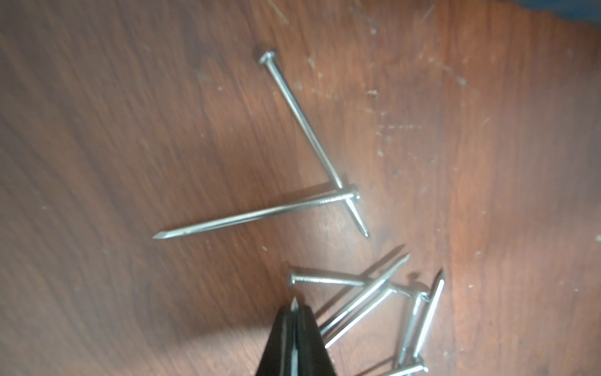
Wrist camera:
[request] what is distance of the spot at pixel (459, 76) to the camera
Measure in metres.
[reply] 0.077 metres
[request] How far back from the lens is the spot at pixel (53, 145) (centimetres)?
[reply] 6.5 centimetres
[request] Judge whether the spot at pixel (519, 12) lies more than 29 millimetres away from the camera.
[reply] yes
